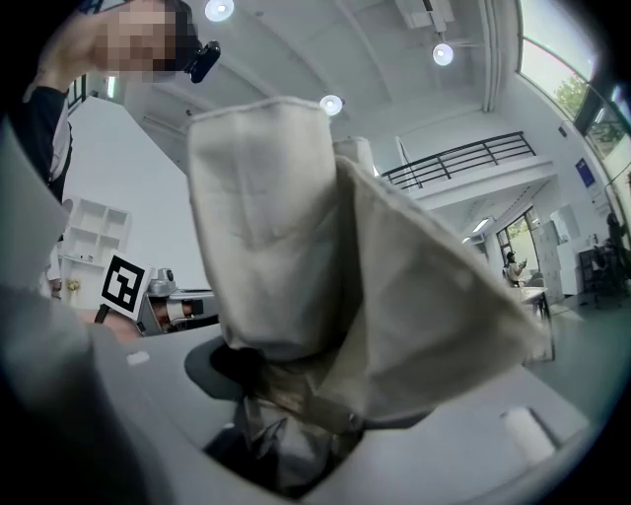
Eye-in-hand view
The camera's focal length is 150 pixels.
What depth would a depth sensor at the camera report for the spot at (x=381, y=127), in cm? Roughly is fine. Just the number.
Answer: 344
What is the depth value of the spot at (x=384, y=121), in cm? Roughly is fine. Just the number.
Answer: 328
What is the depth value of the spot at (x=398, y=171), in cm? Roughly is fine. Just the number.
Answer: 325
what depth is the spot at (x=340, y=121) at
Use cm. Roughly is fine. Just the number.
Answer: 368
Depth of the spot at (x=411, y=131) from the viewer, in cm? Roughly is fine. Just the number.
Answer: 316
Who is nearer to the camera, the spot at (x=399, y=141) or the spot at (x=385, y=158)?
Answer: spot at (x=399, y=141)
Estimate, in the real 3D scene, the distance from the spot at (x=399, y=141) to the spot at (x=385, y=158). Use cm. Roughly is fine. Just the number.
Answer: 76
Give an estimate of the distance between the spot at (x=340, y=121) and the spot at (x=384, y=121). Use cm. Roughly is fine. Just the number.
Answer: 129
